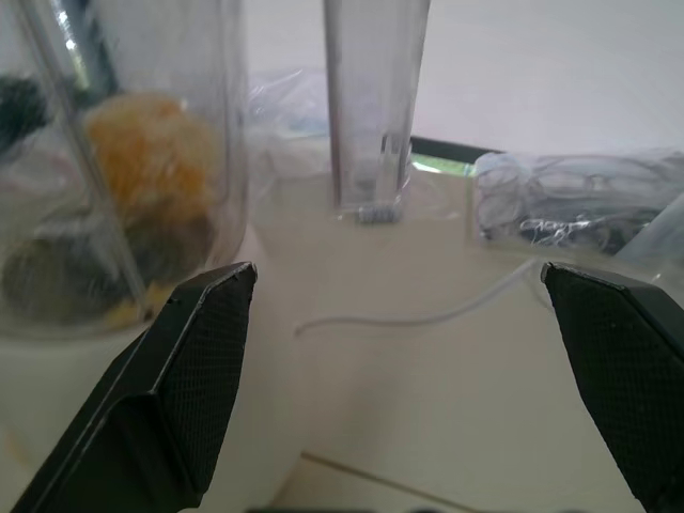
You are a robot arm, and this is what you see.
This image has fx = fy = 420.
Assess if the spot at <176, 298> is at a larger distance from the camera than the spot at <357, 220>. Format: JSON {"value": false}
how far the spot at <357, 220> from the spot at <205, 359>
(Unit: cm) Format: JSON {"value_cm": 37}
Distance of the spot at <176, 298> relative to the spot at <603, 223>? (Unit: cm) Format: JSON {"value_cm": 43}
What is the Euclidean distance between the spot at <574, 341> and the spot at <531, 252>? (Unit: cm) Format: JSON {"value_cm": 33}
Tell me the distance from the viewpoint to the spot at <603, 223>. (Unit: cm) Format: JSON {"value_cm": 40}
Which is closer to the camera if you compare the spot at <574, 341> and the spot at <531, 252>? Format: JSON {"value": "spot at <574, 341>"}
